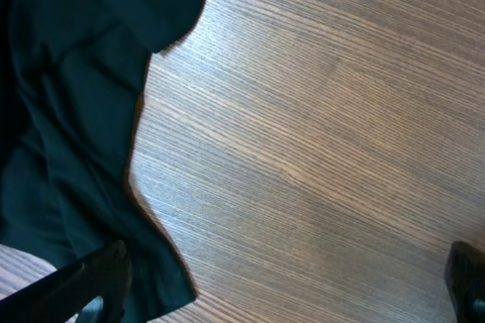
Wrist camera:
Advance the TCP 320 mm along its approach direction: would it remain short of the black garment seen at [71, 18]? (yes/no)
no

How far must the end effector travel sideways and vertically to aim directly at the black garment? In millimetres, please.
Before approaching the black garment, the arm must first move 160 mm left and 49 mm up.

